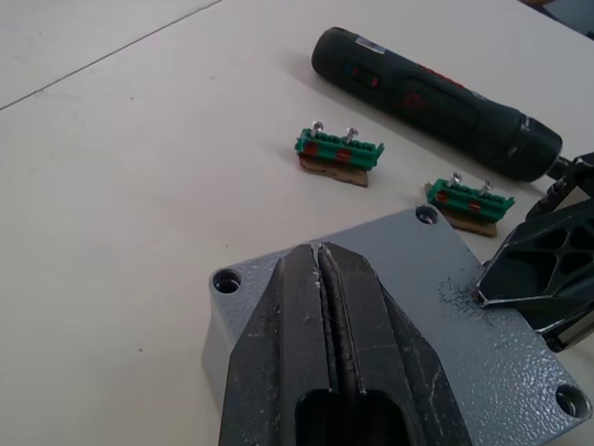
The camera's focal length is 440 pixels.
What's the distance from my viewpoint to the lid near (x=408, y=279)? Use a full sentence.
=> Seen from the camera, the lid near (x=408, y=279) lies at a depth of 12.5 centimeters.
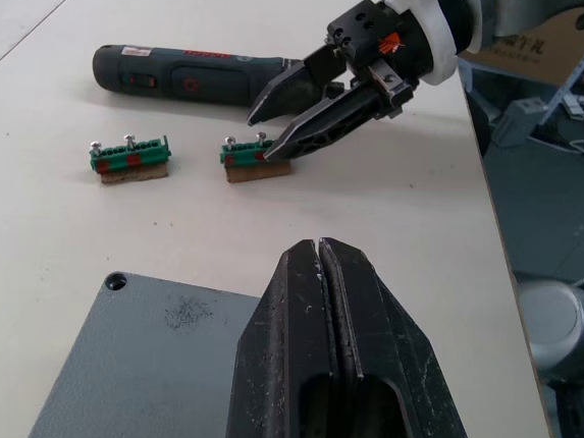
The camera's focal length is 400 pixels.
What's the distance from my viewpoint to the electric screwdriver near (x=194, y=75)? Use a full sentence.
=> Seen from the camera, the electric screwdriver near (x=194, y=75) lies at a depth of 28.1 centimeters.
